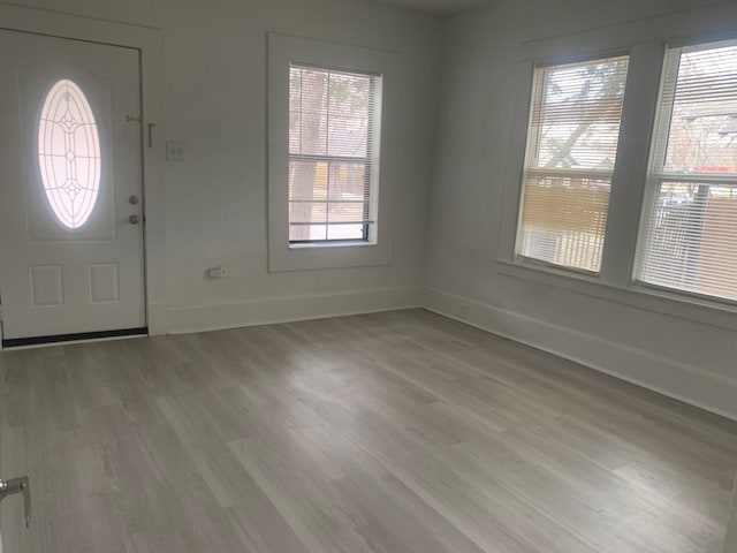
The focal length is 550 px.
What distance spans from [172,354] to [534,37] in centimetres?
354

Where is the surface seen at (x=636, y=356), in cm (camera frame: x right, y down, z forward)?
(177, 53, 364)

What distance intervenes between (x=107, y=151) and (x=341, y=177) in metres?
1.86

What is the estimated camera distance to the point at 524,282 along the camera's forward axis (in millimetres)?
4402

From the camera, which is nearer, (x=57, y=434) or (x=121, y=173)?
(x=57, y=434)

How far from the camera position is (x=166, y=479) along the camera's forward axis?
2.32 metres

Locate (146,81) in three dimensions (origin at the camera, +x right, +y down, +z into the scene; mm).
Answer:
(-1566, -1379, 3891)

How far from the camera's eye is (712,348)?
3250mm

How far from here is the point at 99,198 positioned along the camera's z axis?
3885 millimetres

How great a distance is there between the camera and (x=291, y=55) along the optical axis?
436 centimetres

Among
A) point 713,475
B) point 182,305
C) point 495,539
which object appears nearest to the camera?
point 495,539

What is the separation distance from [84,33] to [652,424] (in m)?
4.27

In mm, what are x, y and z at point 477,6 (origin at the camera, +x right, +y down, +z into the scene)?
(921, -2285, 4660)

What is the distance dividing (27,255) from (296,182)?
2.02 metres

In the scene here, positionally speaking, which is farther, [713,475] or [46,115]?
[46,115]

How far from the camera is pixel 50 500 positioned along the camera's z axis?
2.15 meters

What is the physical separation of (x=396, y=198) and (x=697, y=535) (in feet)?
11.9

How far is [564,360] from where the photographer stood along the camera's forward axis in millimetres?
4055

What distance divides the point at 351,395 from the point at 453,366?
2.95 ft

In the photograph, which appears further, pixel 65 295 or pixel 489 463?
pixel 65 295

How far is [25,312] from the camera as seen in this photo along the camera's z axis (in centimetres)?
378

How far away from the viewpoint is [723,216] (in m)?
3.14

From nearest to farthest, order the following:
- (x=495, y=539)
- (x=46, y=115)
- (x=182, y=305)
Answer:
(x=495, y=539), (x=46, y=115), (x=182, y=305)
